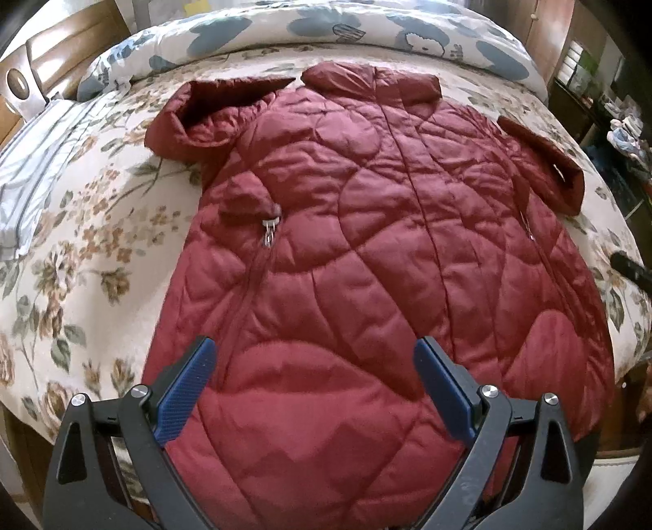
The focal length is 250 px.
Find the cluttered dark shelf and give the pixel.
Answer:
(611, 122)

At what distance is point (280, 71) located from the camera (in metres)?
0.461

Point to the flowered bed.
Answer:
[82, 261]

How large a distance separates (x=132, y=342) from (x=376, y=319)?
238 mm

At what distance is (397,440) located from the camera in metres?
0.131

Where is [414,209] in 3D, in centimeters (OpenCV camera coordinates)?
(9.9, -5.7, 22.9)

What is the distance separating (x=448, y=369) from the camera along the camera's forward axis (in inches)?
3.16

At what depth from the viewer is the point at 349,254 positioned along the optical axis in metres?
0.203

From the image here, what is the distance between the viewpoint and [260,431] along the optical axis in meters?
0.130

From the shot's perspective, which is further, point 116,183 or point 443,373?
point 116,183

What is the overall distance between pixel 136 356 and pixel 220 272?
13.2 cm

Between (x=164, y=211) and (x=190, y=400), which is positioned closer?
(x=190, y=400)

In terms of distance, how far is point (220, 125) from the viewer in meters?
0.253

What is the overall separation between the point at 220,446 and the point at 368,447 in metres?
0.096

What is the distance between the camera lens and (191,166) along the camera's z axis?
12.62 inches

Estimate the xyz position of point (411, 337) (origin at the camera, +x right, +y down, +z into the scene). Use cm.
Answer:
(7.3, 5.3, 17.3)

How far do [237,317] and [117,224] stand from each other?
0.261 metres

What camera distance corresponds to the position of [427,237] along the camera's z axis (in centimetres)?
21.4

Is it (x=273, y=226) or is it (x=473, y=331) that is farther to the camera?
(x=273, y=226)
